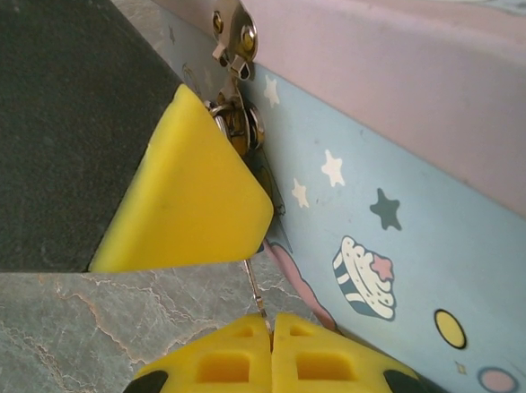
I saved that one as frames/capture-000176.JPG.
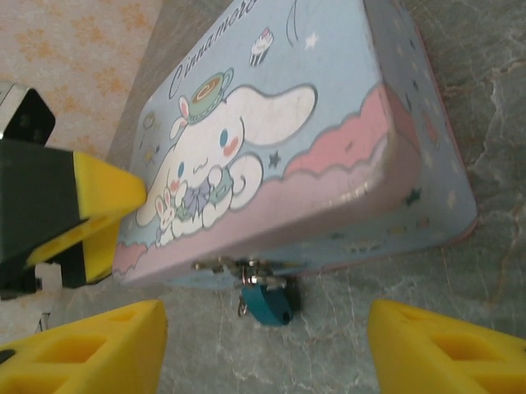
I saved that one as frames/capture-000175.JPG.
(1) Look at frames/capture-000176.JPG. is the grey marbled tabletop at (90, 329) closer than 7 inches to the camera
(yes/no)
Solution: no
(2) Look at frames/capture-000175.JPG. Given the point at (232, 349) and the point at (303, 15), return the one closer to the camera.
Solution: the point at (303, 15)
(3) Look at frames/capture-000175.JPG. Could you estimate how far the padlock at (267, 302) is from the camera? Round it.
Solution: 6 inches
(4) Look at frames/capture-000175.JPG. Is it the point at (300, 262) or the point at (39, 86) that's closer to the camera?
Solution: the point at (300, 262)
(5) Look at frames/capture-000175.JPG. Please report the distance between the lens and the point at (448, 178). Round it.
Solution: 4 inches
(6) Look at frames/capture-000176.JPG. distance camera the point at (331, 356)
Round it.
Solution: 3 inches
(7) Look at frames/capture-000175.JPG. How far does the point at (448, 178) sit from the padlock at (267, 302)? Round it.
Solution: 4 inches
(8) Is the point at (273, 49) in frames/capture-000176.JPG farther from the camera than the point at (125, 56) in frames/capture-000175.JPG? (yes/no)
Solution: no
